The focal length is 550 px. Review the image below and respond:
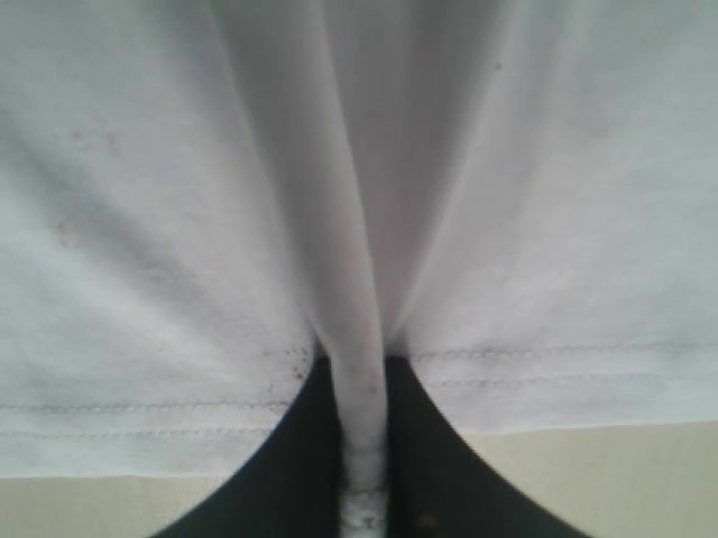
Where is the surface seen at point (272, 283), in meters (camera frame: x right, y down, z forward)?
(-0.017, 0.007, 0.109)

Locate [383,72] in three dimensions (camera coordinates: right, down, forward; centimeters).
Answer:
(0.4, -2.9, 9.3)

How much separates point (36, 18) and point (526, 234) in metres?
0.092

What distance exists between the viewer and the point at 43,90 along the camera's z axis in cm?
9.2

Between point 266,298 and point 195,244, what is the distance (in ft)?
0.057

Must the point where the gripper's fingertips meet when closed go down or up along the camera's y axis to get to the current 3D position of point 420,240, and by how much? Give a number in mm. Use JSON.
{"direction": "up", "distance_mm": 35}

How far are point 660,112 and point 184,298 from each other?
96 mm

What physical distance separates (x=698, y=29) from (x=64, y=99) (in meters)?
0.107

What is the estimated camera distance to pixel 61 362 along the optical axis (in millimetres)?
114

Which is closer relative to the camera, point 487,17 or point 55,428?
point 487,17

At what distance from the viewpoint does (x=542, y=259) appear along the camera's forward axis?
0.364ft

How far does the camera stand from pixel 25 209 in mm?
102

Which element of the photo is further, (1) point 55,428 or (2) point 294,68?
(1) point 55,428

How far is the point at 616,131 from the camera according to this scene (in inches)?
4.01

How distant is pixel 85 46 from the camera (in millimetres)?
90

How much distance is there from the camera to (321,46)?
0.295ft

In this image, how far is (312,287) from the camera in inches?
4.25

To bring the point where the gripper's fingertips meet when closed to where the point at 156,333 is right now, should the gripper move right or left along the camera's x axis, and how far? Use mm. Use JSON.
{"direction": "left", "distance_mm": 43}

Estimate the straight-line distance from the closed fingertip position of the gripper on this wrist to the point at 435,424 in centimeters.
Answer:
3.3

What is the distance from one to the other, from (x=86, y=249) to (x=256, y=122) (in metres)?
0.042

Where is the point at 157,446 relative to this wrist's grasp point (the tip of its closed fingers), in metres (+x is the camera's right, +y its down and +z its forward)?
(-0.045, 0.009, 0.000)

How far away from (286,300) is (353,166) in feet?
0.102

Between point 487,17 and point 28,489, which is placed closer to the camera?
point 487,17

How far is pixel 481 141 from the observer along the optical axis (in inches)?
3.90

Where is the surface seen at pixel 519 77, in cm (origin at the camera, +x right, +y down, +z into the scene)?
(2.8, -2.9, 9.5)
